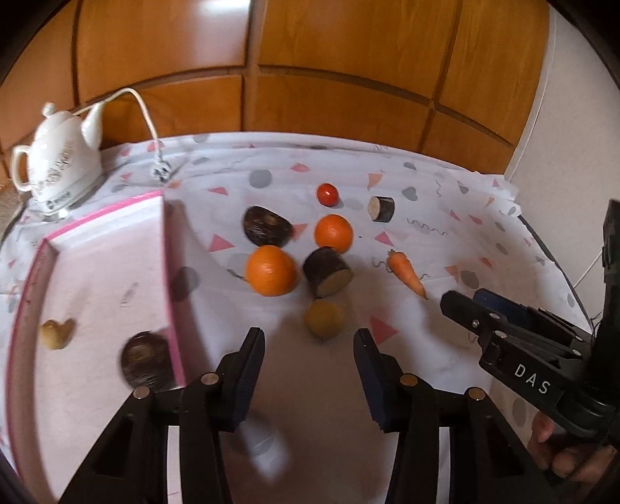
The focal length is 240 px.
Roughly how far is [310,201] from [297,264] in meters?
0.11

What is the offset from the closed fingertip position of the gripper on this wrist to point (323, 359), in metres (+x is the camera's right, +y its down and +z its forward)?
(0.012, 0.028, 0.030)

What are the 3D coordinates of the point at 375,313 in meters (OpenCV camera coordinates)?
(0.059, 0.037, 0.197)

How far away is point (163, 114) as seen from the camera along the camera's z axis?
31.6cm

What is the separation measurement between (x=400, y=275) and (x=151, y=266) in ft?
0.79

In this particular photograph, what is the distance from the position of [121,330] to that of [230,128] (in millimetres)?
396

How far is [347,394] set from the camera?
0.474 feet

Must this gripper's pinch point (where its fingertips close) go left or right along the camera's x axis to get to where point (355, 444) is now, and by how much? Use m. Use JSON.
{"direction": "right", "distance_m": 0.031}

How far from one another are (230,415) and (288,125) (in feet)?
1.53

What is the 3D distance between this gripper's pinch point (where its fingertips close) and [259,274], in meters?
0.06

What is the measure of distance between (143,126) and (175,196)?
9.92 inches

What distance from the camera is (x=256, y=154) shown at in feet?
1.17

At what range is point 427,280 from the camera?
0.23 meters

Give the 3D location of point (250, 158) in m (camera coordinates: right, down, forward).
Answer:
(-0.092, -0.181, 0.348)

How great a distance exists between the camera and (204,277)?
0.18 metres

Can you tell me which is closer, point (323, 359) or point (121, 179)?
point (323, 359)

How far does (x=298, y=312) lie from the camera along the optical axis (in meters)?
0.19

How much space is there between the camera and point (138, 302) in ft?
0.52

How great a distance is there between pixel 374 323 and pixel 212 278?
140 mm

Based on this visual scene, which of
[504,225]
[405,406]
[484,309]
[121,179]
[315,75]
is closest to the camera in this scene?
[405,406]

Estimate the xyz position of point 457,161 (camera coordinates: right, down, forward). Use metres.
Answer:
(0.395, -0.286, 0.489)

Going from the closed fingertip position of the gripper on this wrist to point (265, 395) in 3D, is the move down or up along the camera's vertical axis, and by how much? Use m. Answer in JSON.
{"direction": "down", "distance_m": 0.045}

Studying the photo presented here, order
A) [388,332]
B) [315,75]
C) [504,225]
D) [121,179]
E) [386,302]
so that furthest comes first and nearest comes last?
[504,225]
[315,75]
[121,179]
[386,302]
[388,332]

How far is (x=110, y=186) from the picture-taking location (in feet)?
0.86

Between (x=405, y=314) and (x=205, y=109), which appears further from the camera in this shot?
(x=205, y=109)

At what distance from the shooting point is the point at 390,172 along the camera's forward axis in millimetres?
404

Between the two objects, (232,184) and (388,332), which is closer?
(388,332)
